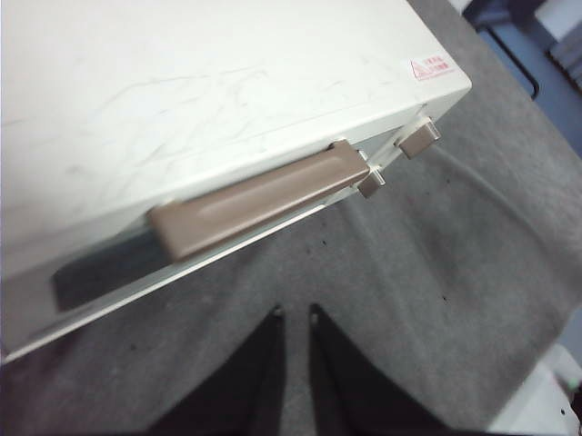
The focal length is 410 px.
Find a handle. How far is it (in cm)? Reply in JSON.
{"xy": [193, 226], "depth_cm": 19.2}
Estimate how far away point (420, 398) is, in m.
0.421
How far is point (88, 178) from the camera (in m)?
0.168
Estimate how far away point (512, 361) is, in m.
0.494
